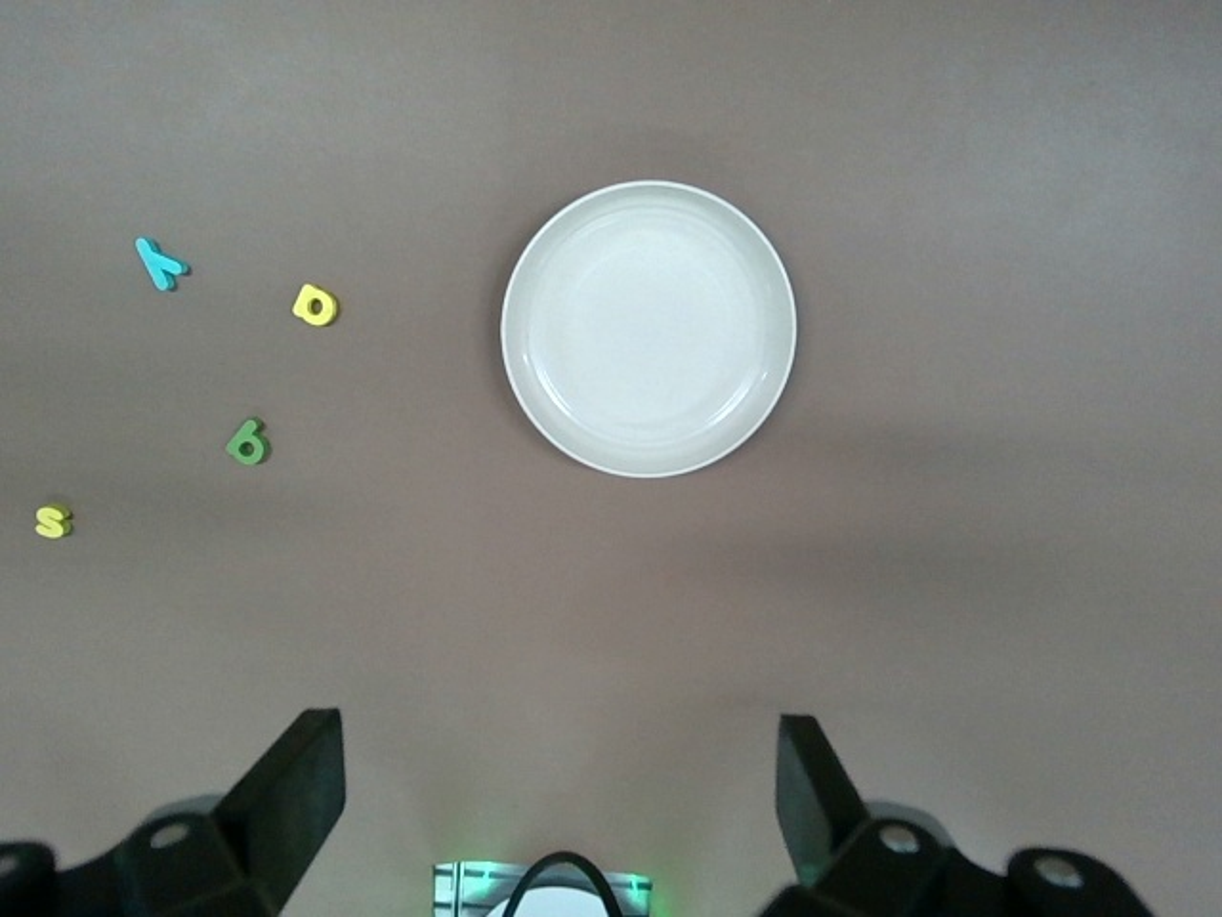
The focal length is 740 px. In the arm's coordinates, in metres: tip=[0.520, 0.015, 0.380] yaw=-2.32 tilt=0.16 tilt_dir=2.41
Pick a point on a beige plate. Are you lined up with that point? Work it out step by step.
Beige plate: pixel (650, 329)
Where the gripper would land: (593, 402)
Gap right in the image: about 0.041 m
Gap up in the image: about 0.051 m
Image right, in the arm's axes = (cos(yaw), sin(yaw)) = (cos(-2.32), sin(-2.32)) = (-0.681, -0.732)
Image up, in the arm's axes = (-sin(yaw), cos(yaw)) = (0.732, -0.681)
Move = gap right * image right + gap up * image up = 0.041 * (-0.681, -0.732) + 0.051 * (0.732, -0.681) = (0.009, -0.065) m
Target = tip + move = (0.520, 0.015) + (0.009, -0.065) = (0.529, -0.050) m
Distance to move = sqrt(0.009^2 + (-0.065)^2) = 0.066 m
Lined up (within 0.02 m)? 0.066 >= 0.02, so no
